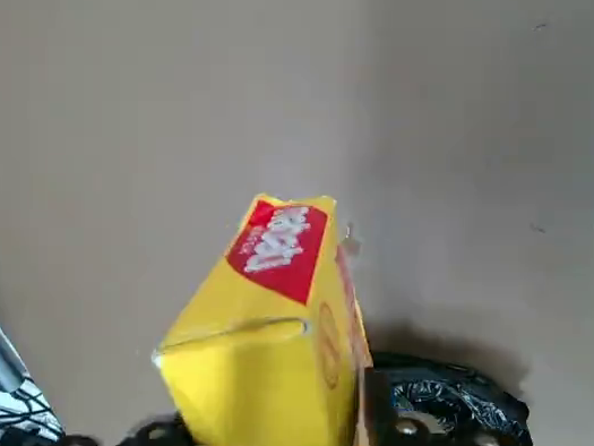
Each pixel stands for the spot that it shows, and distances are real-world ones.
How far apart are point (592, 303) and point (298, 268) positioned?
0.535m

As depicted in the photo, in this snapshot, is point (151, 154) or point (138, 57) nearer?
point (138, 57)

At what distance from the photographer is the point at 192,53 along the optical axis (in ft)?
1.315

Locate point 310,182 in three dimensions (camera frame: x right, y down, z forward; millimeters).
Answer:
(15, -42, 460)

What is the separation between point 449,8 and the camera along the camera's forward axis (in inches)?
14.11

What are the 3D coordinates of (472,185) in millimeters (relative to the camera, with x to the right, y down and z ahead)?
(180, -39, 441)

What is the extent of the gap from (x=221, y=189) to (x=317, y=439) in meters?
0.387

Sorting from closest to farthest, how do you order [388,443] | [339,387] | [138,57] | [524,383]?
1. [388,443]
2. [339,387]
3. [138,57]
4. [524,383]

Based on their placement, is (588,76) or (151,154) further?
(151,154)

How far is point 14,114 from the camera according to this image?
451 mm

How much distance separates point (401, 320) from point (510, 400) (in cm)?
17.8

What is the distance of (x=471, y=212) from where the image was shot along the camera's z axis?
45.9 cm

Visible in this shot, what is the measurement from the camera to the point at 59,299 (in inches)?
23.15

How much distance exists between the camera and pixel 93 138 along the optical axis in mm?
457

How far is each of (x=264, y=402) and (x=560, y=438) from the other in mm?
758

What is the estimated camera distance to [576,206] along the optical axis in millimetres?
442

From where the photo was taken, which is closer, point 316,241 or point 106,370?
point 316,241

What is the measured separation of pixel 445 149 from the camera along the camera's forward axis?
16.74 inches

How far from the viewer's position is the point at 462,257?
49.1 cm

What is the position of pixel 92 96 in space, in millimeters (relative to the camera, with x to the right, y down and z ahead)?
(-197, -121, 432)

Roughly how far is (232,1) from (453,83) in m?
0.205

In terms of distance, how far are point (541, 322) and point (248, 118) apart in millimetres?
434

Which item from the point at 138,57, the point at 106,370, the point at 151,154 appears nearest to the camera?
the point at 138,57
